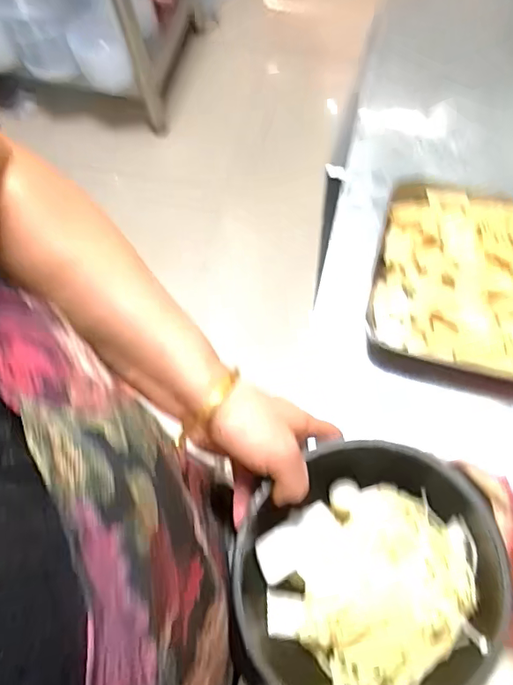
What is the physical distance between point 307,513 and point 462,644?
0.436 feet

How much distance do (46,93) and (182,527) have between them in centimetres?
156.9

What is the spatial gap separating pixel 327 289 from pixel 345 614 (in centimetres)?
128.7

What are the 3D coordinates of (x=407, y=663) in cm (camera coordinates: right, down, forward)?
(10.3, 21.7, 34.6)

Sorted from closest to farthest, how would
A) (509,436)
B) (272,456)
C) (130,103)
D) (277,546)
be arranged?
(272,456) → (277,546) → (509,436) → (130,103)

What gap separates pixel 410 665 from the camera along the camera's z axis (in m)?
0.346

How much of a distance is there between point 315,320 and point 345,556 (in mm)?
1325

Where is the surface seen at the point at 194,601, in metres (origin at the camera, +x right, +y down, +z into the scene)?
(-0.028, 0.119, 0.241)

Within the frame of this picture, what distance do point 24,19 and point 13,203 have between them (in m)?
1.276

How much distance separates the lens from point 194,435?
0.346 metres

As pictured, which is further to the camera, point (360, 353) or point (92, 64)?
point (360, 353)

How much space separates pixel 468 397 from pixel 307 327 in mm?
543

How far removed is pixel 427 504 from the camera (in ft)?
1.246

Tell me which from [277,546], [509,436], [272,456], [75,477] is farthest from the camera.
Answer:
[509,436]

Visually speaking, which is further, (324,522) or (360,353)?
(360,353)

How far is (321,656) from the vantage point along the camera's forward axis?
0.361m

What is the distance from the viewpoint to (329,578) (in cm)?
35.0

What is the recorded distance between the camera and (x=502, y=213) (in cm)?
51.9

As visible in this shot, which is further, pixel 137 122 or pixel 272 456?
pixel 137 122

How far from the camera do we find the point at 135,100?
1.495 m

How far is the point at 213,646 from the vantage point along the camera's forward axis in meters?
0.272

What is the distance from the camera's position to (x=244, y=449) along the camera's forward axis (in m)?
0.328

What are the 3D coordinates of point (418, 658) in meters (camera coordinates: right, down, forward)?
(0.110, 0.214, 0.346)
